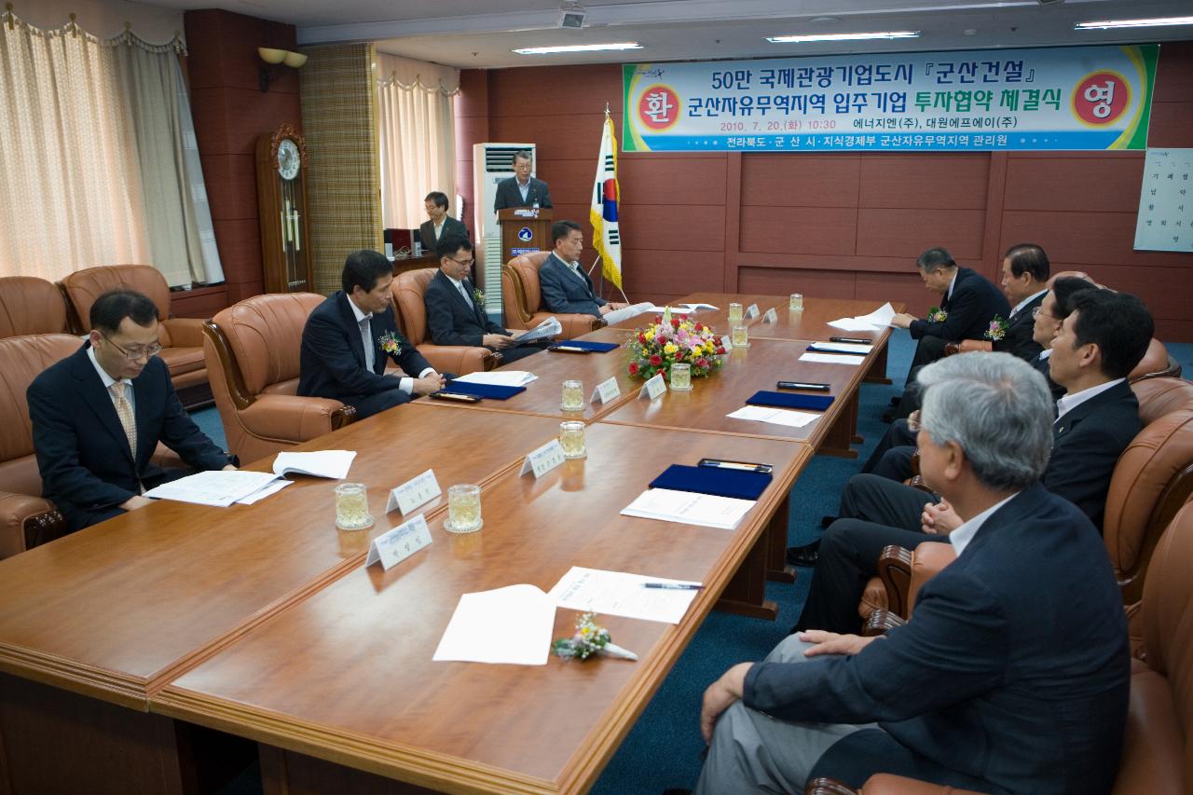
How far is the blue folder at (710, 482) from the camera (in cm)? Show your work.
Edge pixels: (659, 474), (766, 487)
True size ≈ 29.2 cm
Size in the image = √((766 − 659)² + (487 − 474)²) = 108 px
Focal length ≈ 910 px
Depth = focal length × true size ÷ size in the image = 910 × 29.2 ÷ 108 = 246.0 cm
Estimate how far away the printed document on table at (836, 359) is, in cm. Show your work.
Edge pixels: (800, 356), (863, 360)
True size ≈ 29.7 cm
Size in the image = √((863 − 800)² + (360 − 356)²) = 63 px
Depth = focal length × true size ÷ size in the image = 910 × 29.7 ÷ 63 = 429.0 cm
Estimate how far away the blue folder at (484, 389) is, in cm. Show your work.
Edge pixels: (445, 386), (521, 392)
True size ≈ 30.1 cm
Size in the image = √((521 − 445)² + (392 − 386)²) = 76 px
Depth = focal length × true size ÷ size in the image = 910 × 30.1 ÷ 76 = 360.4 cm
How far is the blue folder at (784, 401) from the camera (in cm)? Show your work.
Edge pixels: (749, 397), (831, 404)
True size ≈ 30.6 cm
Size in the image = √((831 − 749)² + (404 − 397)²) = 82 px
Depth = focal length × true size ÷ size in the image = 910 × 30.6 ÷ 82 = 339.6 cm
